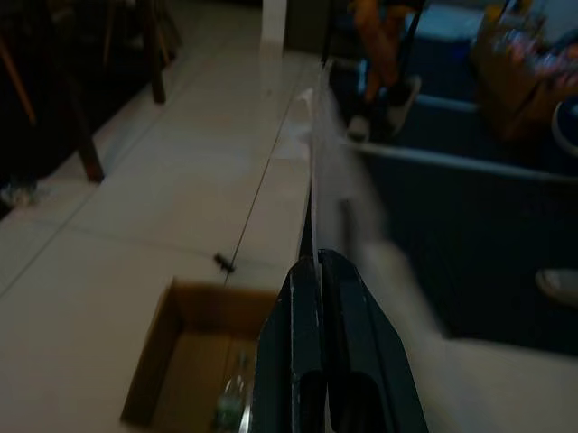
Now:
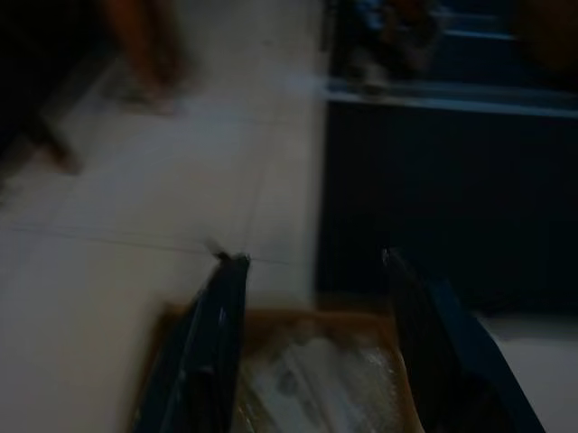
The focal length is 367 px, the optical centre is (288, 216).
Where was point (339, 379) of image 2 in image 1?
hidden
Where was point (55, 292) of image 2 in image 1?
[73, 275]
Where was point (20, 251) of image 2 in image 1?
[45, 239]
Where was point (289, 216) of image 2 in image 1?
[279, 230]
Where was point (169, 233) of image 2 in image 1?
[176, 235]
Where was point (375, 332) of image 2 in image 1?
hidden
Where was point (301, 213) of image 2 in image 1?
[289, 228]
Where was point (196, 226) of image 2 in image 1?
[199, 232]
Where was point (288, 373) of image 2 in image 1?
hidden
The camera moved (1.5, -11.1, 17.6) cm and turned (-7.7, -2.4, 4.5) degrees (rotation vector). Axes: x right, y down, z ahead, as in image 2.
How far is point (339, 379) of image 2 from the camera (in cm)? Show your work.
In image 1: hidden, so can't triangulate
Depth by eye ≈ 67.7 cm
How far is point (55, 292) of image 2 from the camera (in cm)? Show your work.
In image 1: (73, 275)
Lens distortion: small
Corrected for the turn = (73, 275) rotated by (7.7, 2.4, -4.5) degrees = (99, 240)
Parallax in y = 240 − 292 = -52 px
Pixels from centre = 240 − 216 = 24 px
Depth = (focal length × move down − pixels from centre × move ahead) / parallax = (367 × (-11.1) − 24 × 17.6) / (-52) = (-4073.7 − 422.4) / (-52) = -4496.1 / (-52) = 86.5 cm
